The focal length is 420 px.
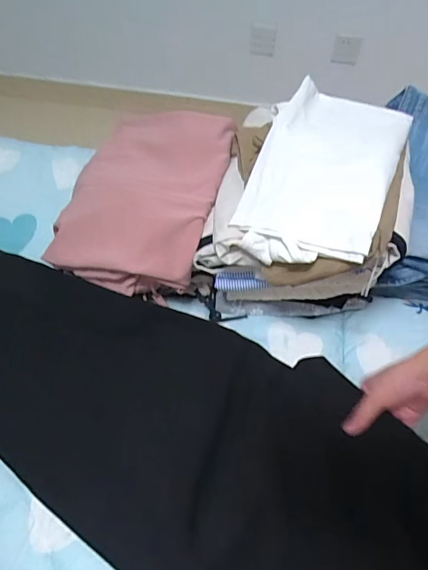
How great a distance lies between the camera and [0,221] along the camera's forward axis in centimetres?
76.8

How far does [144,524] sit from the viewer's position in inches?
21.66

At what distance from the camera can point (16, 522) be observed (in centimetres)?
55.8

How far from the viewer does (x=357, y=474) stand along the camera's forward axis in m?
0.578

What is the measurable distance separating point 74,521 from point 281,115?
1.978 ft

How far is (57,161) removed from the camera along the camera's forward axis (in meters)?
0.825

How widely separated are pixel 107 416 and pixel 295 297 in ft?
1.101

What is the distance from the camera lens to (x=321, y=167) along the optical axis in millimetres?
541

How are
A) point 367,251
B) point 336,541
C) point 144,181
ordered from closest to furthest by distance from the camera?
point 367,251 → point 336,541 → point 144,181

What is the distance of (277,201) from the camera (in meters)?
0.535

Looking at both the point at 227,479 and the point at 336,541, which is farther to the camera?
the point at 227,479

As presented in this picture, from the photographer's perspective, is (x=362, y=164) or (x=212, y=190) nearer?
(x=362, y=164)

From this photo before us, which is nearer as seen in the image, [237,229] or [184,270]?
[237,229]

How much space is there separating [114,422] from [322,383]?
0.306 meters

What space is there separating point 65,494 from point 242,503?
23.6cm

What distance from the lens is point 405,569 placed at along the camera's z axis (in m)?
0.508

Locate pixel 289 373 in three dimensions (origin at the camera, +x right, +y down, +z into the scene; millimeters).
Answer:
(113, 132, 636)

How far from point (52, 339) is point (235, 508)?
362 mm

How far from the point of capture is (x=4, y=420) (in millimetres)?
604

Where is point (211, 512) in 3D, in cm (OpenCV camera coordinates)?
(-0.3, 30.4, 56.5)

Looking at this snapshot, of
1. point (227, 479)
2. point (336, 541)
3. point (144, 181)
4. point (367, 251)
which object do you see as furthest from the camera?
point (144, 181)

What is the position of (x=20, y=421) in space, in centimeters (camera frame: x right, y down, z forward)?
(-27.6, 19.5, 60.4)

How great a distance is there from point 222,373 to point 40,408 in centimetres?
27.2
